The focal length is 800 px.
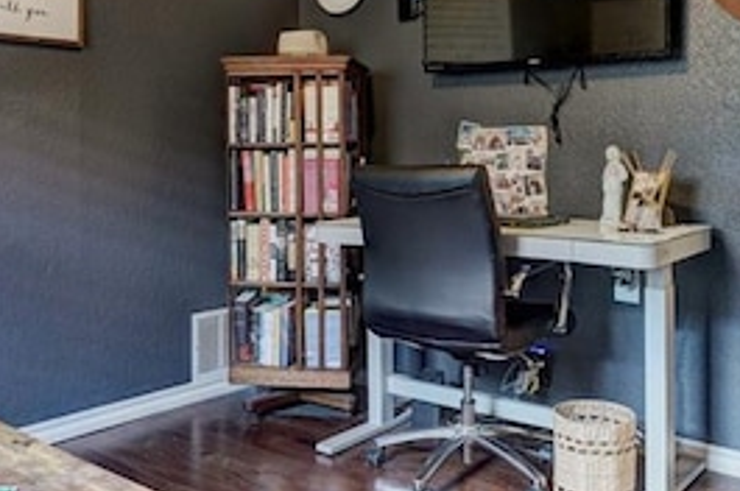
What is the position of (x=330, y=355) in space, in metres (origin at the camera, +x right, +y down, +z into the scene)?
(-0.15, 0.41, 3.19)

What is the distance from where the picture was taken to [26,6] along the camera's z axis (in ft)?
8.67

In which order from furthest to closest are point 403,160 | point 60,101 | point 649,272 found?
point 403,160, point 60,101, point 649,272

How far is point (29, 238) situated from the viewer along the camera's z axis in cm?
276

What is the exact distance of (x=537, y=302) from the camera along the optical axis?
268 centimetres

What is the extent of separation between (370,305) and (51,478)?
1.20 m

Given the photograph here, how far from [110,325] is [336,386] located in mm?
884

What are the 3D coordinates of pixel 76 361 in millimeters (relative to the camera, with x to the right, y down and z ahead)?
(-1055, 399, 2948)

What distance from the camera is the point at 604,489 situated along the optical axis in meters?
2.35

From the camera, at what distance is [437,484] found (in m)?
2.57

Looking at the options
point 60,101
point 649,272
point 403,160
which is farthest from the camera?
point 403,160

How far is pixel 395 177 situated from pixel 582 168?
85cm

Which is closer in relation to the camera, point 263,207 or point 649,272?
point 649,272

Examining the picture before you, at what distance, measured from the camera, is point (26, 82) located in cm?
269

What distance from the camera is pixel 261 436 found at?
9.78 feet

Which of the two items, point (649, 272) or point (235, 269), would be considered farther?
point (235, 269)

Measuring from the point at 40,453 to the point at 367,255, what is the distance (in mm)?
1152

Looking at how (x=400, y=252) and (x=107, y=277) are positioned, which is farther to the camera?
(x=107, y=277)

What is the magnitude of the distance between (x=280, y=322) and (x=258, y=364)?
0.19m

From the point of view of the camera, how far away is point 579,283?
9.45ft

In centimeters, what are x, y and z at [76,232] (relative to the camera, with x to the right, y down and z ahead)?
(-106, -6, 290)

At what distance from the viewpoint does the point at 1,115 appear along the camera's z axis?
2643 millimetres

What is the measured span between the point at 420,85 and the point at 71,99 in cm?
136
